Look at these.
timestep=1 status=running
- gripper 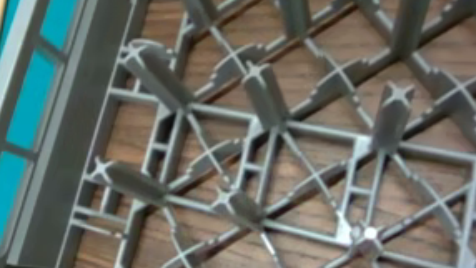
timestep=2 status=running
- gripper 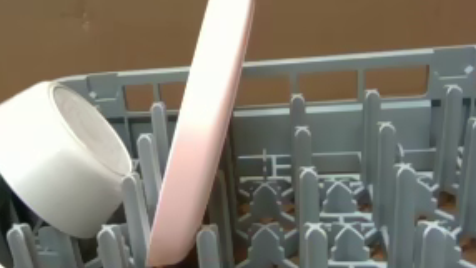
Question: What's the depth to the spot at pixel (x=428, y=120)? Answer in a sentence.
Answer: The distance between the camera and the spot at pixel (x=428, y=120) comes out to 458 mm.

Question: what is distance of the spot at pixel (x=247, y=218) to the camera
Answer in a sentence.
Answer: Relative to the camera, the spot at pixel (x=247, y=218) sits at a depth of 408 mm.

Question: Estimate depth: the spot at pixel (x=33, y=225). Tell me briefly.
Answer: The spot at pixel (x=33, y=225) sits 382 mm from the camera.

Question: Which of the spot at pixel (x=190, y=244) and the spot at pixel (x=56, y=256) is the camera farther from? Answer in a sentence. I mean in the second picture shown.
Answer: Checking the spot at pixel (x=190, y=244) against the spot at pixel (x=56, y=256), the farther from the camera turns out to be the spot at pixel (x=56, y=256).

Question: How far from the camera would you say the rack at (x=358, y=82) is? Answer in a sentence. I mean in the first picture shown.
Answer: The range from the camera to the rack at (x=358, y=82) is 290 mm.

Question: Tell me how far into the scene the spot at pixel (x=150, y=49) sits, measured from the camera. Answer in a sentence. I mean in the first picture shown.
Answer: The camera is separated from the spot at pixel (x=150, y=49) by 231 mm.

